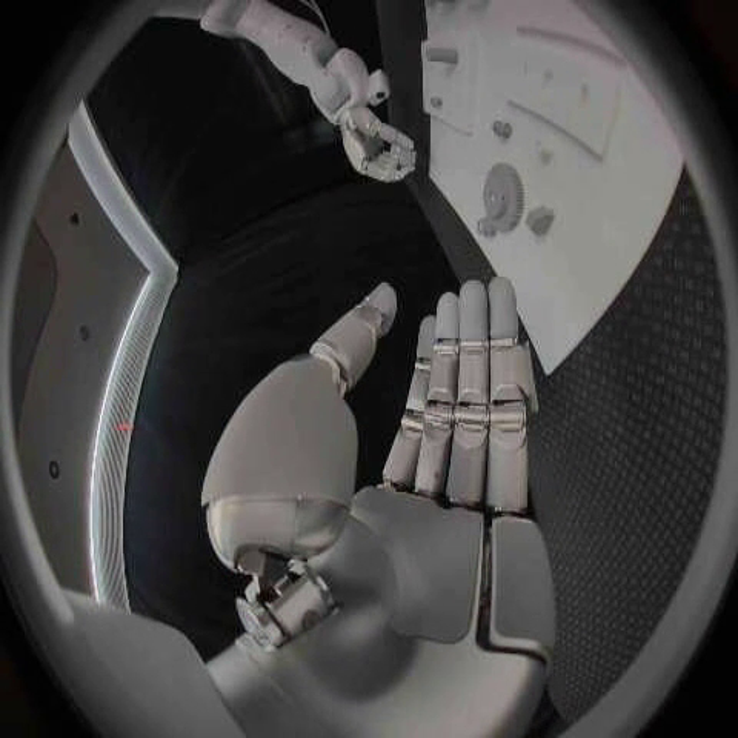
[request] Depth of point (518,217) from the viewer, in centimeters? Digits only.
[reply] 17.1
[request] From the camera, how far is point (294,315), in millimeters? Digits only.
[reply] 906
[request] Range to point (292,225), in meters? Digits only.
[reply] 1.287
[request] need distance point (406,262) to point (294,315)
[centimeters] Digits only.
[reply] 59.7
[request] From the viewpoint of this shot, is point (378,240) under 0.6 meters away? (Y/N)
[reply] N
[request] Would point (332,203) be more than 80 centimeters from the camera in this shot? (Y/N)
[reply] Y
